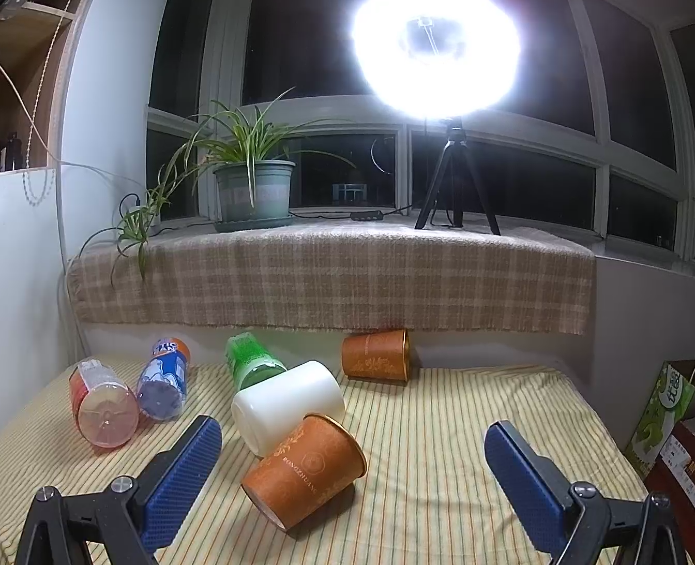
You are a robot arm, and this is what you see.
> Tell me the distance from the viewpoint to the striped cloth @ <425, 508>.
8.2 inches.
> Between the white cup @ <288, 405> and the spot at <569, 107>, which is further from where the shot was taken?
The spot at <569, 107>.
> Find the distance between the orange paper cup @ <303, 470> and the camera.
7.8 inches.
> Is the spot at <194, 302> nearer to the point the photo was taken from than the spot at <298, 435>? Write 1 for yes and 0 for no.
0
